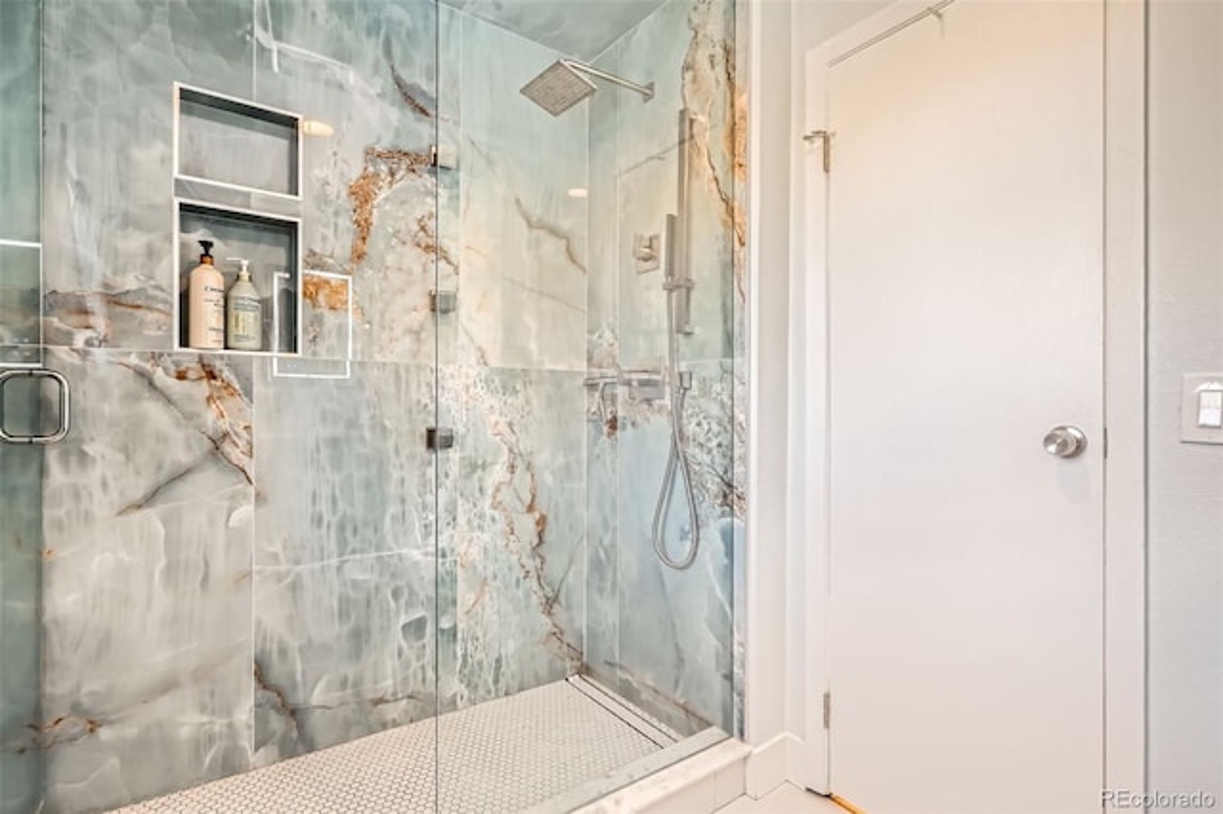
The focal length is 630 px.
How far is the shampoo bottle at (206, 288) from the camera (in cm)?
162.8
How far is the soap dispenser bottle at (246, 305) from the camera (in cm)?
169.2
